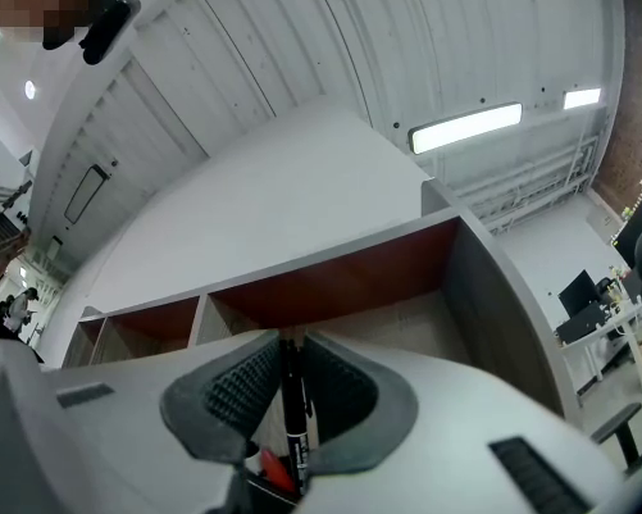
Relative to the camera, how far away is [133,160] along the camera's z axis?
1251 mm

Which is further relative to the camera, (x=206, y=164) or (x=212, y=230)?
(x=206, y=164)

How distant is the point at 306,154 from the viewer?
60.4 cm

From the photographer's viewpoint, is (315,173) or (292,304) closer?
(292,304)

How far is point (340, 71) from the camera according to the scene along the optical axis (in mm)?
1102

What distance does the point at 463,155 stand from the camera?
1701mm

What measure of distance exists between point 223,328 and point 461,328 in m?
0.26

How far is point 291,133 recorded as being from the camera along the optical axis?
32.47 inches

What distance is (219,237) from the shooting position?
48.8cm

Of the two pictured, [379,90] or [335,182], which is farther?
[379,90]

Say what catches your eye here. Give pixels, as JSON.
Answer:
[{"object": "black pen", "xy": [292, 404]}]

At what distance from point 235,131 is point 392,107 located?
1382 millimetres

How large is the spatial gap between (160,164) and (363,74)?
2.02 m

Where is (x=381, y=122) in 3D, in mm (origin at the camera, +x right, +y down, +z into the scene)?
(564, -1159, 1455)

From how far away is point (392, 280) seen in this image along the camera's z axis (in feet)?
0.65

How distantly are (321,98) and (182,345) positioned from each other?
65.17 inches

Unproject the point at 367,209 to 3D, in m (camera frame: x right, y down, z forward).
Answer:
(0.088, -0.088, 0.355)

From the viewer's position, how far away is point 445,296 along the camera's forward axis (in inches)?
8.69
